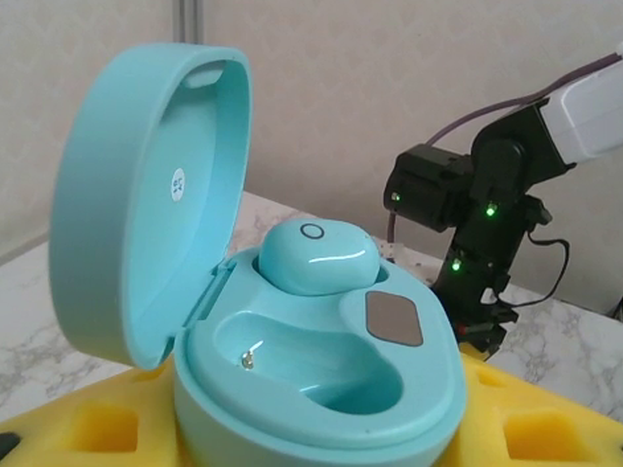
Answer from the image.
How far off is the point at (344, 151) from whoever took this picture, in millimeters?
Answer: 808 mm.
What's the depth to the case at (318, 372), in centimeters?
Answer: 7.9 cm.
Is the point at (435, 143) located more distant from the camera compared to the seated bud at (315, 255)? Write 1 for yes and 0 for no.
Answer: 1
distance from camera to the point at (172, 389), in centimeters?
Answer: 7.7 cm.
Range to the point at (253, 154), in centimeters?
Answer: 88.8 cm.
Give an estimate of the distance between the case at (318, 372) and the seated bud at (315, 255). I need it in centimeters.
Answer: 2.1 cm.
